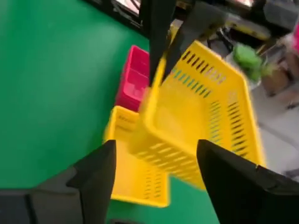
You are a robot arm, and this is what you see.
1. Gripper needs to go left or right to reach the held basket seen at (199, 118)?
right
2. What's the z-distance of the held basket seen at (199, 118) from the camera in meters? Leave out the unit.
0.248
